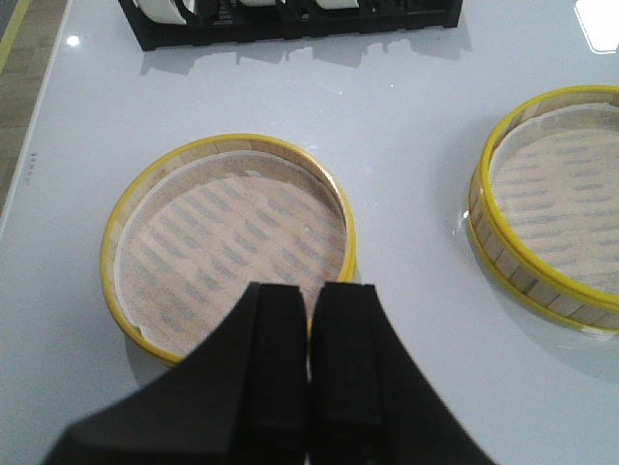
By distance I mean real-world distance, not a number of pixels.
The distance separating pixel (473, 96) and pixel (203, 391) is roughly 0.527 m.
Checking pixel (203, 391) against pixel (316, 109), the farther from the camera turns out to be pixel (316, 109).
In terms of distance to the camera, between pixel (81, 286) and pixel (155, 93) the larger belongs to pixel (155, 93).
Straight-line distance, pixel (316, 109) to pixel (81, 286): 0.309 m.
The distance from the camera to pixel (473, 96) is 0.536 m.
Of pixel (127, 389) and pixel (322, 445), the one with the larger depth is pixel (127, 389).
